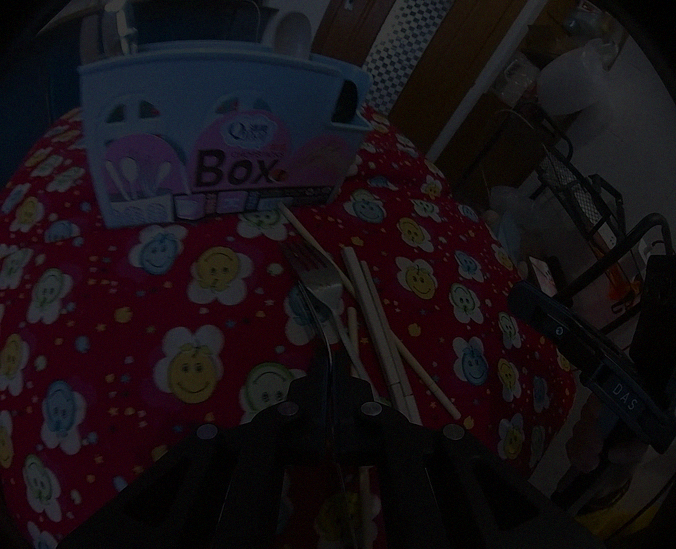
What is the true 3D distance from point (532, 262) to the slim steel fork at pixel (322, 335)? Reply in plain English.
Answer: Roughly 18.5 inches.
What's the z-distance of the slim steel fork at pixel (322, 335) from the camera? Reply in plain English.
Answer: It's about 5.4 inches away.
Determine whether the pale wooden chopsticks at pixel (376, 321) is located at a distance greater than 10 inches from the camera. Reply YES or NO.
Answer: NO
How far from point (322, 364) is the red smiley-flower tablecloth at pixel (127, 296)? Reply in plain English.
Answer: It comes to 4.4 inches.
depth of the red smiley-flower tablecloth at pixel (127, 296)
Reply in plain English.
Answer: Looks like 4.4 inches.
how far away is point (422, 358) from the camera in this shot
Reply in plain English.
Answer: It's about 6.0 inches away.
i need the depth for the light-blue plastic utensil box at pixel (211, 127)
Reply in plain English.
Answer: Looks like 4.1 inches.
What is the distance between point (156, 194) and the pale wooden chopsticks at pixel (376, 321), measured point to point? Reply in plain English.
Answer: Just about 5.9 inches.
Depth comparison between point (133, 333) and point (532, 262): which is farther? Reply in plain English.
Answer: Point (532, 262) is the farther one.
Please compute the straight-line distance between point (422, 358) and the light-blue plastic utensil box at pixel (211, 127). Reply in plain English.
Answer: The distance is about 7.0 inches.
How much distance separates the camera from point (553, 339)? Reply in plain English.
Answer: Around 4.4 inches.
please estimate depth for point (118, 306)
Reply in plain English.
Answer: It's roughly 4.2 inches from the lens.
